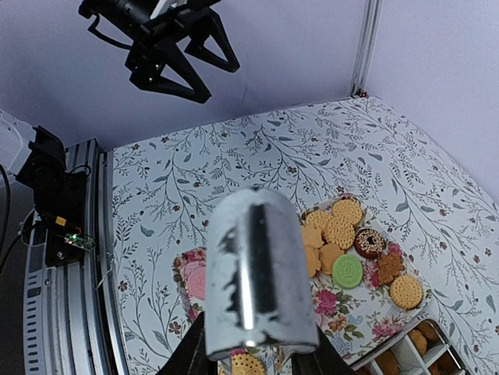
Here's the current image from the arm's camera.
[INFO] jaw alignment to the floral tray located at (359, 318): 132 mm to the right, then 176 mm down.
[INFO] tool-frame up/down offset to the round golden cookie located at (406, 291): 157 mm down.
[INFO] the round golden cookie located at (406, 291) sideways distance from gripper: 201 mm to the right.
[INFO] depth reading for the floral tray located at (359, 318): 277 mm.
